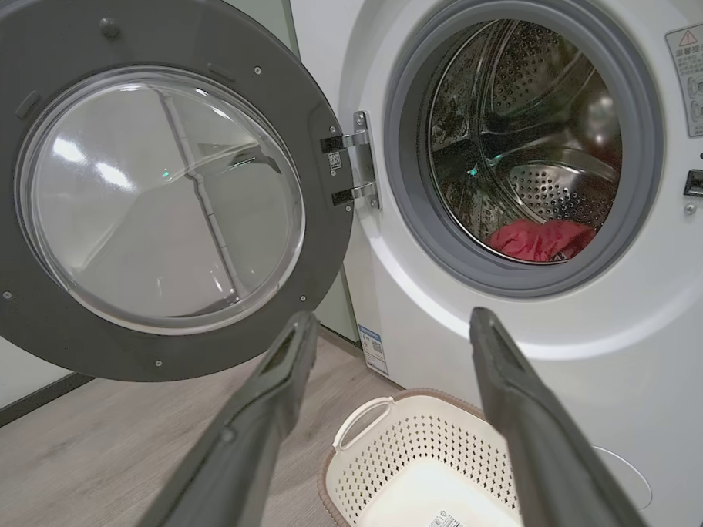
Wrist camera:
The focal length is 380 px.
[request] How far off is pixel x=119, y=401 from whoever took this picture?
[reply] 957 mm
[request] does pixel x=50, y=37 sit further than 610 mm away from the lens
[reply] No
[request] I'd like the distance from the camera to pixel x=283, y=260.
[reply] 516 mm
